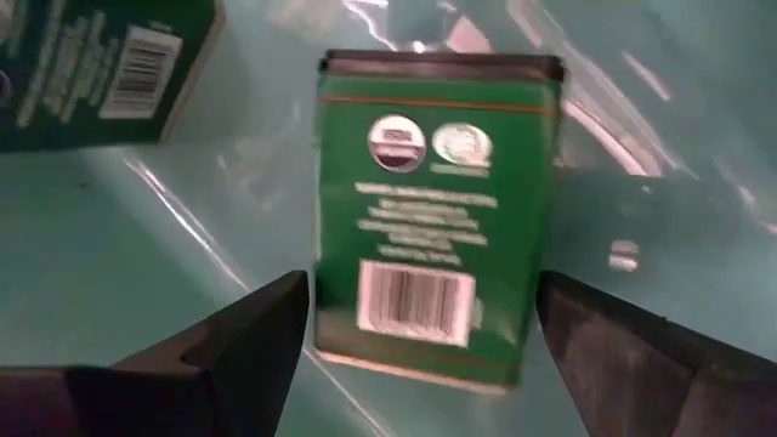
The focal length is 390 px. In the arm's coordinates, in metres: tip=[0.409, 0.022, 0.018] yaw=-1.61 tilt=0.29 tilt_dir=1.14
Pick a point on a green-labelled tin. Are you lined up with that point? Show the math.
Green-labelled tin: at (434, 219)
Where the gripper would land: (427, 290)
Gap right in the image ≈ 0.004 m
Gap up in the image ≈ 0.024 m
Image right, in the arm's axes = (cos(yaw), sin(yaw)) = (cos(-1.61), sin(-1.61)) = (-0.039, -0.999)
Image up, in the arm's axes = (-sin(yaw), cos(yaw)) = (0.999, -0.039)
Move = gap right × image right + gap up × image up = 0.004 × (-0.039, -0.999) + 0.024 × (0.999, -0.039) = (0.024, -0.005) m
New position = tip + move = (0.409, 0.022) + (0.024, -0.005) = (0.433, 0.017) m
Distance to move = √(0.024² + (-0.005)²) = 0.025 m
Lined up (within 0.02 m)? 0.025 ≥ 0.02, so no
